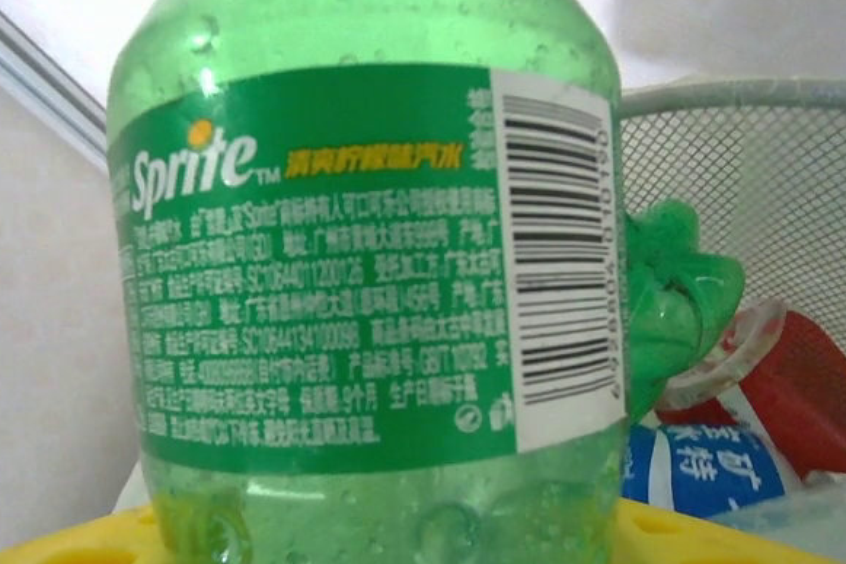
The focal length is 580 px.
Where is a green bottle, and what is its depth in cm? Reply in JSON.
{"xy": [366, 149], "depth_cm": 5.4}
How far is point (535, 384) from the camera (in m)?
0.061
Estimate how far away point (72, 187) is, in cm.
59.7
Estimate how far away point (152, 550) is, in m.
0.070
